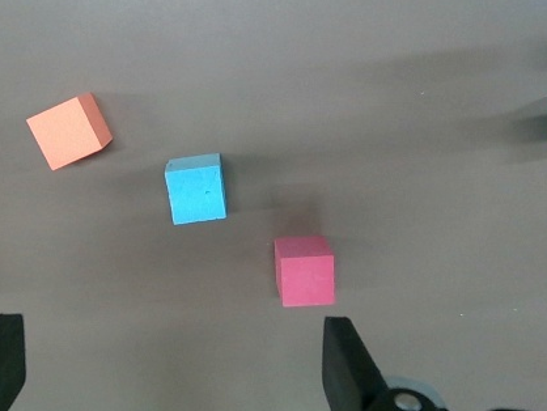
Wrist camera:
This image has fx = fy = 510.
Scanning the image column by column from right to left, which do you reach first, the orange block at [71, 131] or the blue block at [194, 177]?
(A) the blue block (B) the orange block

(A)

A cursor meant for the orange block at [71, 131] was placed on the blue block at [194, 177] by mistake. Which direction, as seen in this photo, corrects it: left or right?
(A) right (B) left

(B)

